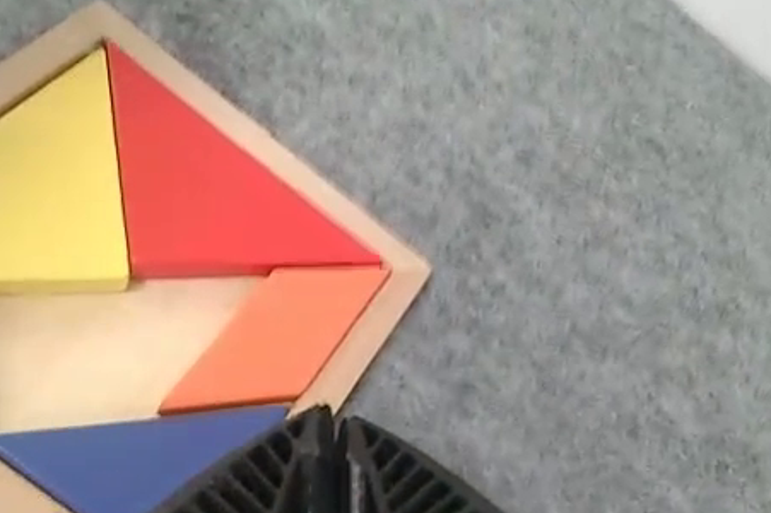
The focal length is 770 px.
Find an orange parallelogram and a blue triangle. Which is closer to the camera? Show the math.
Orange parallelogram: pixel (282, 337), depth ≈ 19.8 cm
Blue triangle: pixel (125, 460), depth ≈ 17.0 cm
Comparison: 17.0 < 19.8
Answer: blue triangle
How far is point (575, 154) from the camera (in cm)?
28.6
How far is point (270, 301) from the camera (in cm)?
20.1
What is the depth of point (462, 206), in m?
0.252
